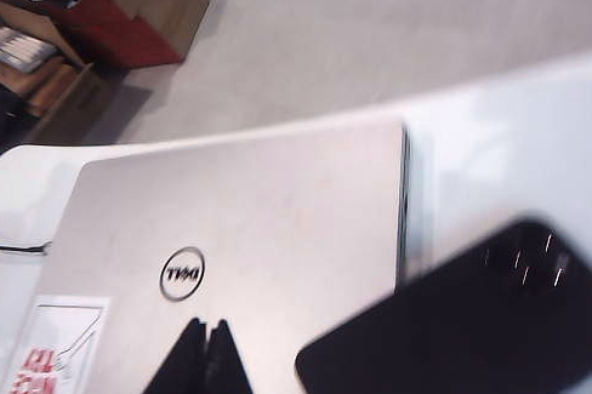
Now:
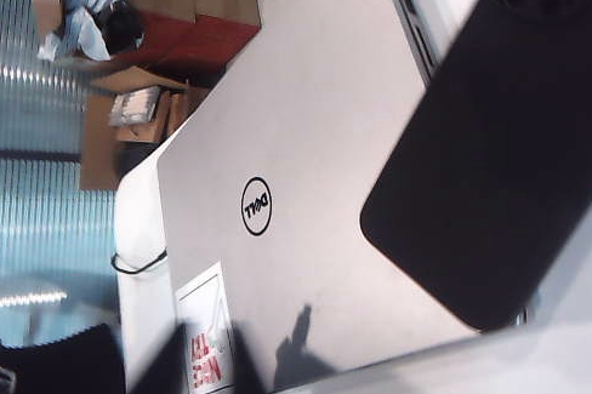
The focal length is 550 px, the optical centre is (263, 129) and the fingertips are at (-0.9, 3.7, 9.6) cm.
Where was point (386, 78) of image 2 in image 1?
[365, 258]
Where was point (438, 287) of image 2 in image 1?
out of view
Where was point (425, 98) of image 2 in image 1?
[394, 298]
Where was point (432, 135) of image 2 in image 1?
[388, 330]
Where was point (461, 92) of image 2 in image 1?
[423, 311]
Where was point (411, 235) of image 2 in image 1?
out of view
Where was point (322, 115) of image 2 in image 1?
[293, 246]
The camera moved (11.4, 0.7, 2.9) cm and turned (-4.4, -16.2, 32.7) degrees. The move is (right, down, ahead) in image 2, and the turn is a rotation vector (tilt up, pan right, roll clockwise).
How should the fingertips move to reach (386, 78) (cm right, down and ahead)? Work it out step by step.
Same point in image 1: (365, 258)
Lens distortion: small
Without the rotation = (365, 258) rotated by (4.4, 16.2, -32.7) degrees = (579, 99)
Shift in x = 579 − 386 = 193 px
Pixels from centre = 579 − 263 = 316 px
Depth = (focal length × move right − pixels from centre × move ahead) / shift = (550 × 11.4 − 316 × 2.9) / 193 = (6270 − 916.4) / 193 = 5353.6 / 193 = 27.7 cm
Right of the camera = (x − centre x) × depth / focal length = (386 − 263) × 27.7 / 550 = 6.2 cm
Down from the camera = (y − centre y) × depth / focal length = (78 − 129) × 27.7 / 550 = -2.6 cm
From the fingertips = (right, down, depth) − fingertips = (6.2, -2.6, 27.7) − (-0.9, 3.7, 9.6) = (7.1, -6.3, 18.1) cm
Between the fingers? no
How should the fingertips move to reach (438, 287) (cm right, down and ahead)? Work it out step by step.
Same point in image 1: out of view, so can't triangulate
Depth ≈ 22.9 cm
Right of the camera = (x − centre x) × depth / focal length = (438 − 263) × 22.9 / 550 = 7.3 cm
Down from the camera = (y − centre y) × depth / focal length = (287 − 129) × 22.9 / 550 = 6.6 cm
From the fingertips = (right, down, depth) − fingertips = (7.3, 6.6, 22.9) − (-0.9, 3.7, 9.6) = (8.2, 2.9, 13.3) cm
Between the fingers? no
